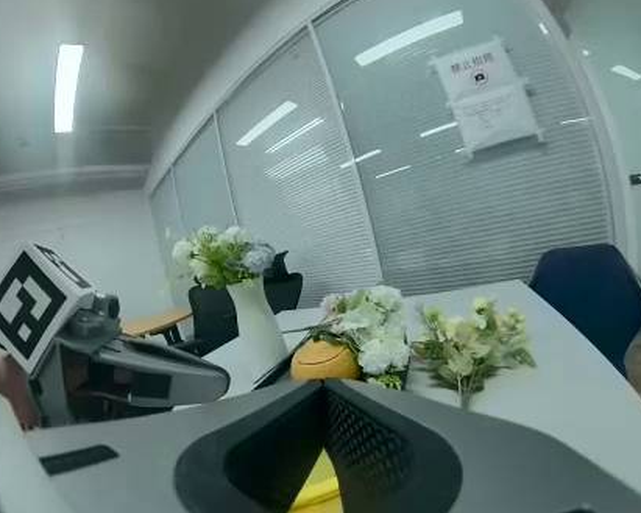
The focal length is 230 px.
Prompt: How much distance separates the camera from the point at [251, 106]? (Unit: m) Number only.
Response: 1.569

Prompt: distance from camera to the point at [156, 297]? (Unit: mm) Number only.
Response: 3119

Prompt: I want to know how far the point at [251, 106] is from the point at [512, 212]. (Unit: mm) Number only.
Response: 1780

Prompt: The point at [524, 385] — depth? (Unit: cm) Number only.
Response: 25.2

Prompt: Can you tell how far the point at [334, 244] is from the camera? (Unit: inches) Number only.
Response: 52.7

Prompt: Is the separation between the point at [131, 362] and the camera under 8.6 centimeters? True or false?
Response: False

